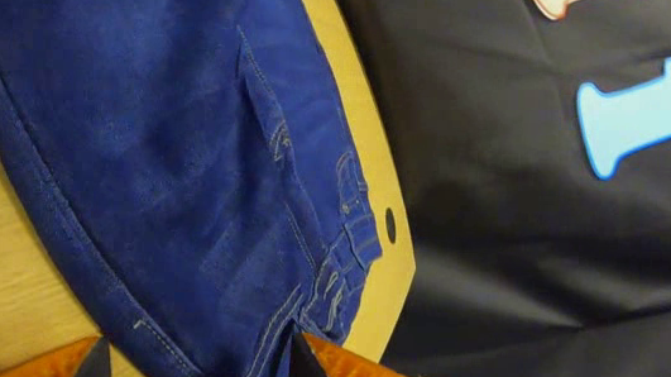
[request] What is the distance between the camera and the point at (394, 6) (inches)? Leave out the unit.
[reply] 24.5
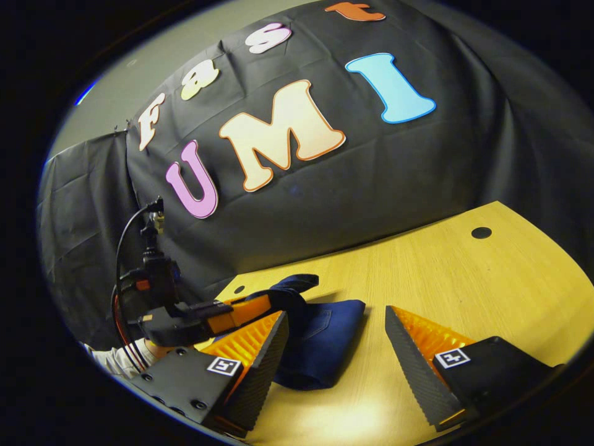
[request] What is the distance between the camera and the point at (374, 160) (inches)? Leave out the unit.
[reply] 18.6
